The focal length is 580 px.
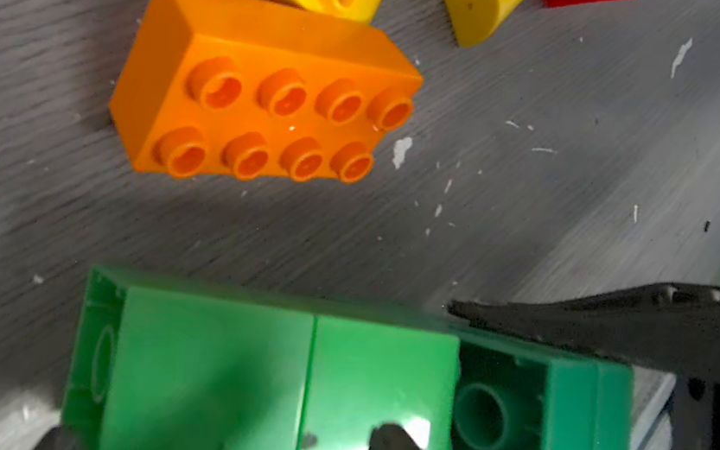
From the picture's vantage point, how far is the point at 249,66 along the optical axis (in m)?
0.103

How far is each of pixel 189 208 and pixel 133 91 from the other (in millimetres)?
35

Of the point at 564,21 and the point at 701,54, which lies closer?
the point at 564,21

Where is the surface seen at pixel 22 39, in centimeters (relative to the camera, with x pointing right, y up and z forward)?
(-6.4, 3.3, 9.7)

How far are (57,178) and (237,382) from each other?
0.169 ft

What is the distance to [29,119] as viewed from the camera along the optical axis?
0.332ft

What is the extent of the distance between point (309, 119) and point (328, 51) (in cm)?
1.4

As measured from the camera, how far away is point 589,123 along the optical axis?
282 mm

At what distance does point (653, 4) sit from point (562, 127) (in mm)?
104

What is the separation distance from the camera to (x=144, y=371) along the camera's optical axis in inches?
3.71

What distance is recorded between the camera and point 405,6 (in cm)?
18.2

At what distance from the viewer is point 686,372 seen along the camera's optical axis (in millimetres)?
161

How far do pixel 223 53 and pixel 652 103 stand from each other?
0.943 feet

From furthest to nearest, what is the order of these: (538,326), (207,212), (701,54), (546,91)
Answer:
(701,54), (546,91), (538,326), (207,212)

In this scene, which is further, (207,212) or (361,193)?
(361,193)

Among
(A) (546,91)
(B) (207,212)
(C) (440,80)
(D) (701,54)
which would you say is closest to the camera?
(B) (207,212)

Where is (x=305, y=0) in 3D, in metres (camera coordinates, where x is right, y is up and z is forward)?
(-0.012, 0.047, 0.127)

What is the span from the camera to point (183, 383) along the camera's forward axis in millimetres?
99

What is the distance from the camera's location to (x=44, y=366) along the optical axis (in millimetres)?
112

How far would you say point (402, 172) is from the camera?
0.191 meters

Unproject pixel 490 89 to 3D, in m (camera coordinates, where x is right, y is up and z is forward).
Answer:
(0.045, 0.047, 0.222)

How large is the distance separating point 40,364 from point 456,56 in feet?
0.513

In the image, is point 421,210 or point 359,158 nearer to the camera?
point 359,158
